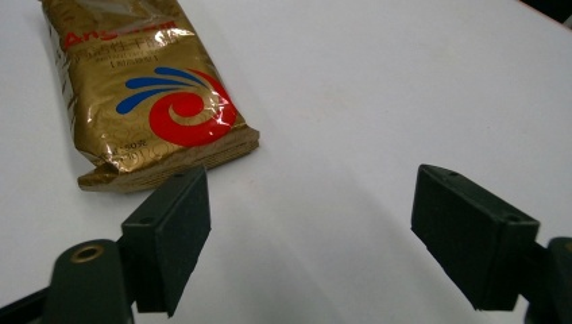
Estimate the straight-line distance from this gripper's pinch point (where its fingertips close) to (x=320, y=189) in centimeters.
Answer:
6.2

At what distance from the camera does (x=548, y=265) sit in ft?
0.20

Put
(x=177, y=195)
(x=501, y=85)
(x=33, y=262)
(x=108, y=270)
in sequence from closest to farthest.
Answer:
1. (x=108, y=270)
2. (x=177, y=195)
3. (x=33, y=262)
4. (x=501, y=85)

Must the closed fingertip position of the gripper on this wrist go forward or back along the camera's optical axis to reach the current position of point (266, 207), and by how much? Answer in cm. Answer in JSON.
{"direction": "forward", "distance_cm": 4.9}

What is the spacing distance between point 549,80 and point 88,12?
37.6 cm

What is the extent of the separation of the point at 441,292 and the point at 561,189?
126 mm

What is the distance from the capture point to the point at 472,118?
224 millimetres

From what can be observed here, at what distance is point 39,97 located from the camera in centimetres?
18.0

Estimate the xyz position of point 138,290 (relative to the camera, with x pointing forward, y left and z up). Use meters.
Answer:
(0.068, 0.034, -0.030)

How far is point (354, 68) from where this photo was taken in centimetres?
23.7

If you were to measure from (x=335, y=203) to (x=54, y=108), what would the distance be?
178 millimetres

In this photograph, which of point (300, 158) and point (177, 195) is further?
point (300, 158)

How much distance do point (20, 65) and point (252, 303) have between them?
21.4 centimetres

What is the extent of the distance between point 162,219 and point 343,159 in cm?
13.6

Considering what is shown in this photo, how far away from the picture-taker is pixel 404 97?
22.6 centimetres

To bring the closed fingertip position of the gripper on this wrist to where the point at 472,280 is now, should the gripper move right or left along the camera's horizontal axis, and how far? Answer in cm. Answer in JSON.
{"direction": "right", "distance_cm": 3.9}

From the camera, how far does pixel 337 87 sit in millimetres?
222

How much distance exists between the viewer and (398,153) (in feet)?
0.64

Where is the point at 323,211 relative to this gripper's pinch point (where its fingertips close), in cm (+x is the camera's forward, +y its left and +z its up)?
(5.3, -1.3, -1.9)

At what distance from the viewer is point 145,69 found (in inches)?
6.63

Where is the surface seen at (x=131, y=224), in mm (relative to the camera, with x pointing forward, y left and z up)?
(64, 34, -14)

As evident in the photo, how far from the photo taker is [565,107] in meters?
0.25

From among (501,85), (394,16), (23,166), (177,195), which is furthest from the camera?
(394,16)

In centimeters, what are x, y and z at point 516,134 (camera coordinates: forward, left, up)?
(22.0, -17.5, 2.2)

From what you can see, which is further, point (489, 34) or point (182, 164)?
point (489, 34)

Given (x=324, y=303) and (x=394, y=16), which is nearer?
(x=324, y=303)

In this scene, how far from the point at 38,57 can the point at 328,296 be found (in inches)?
9.46
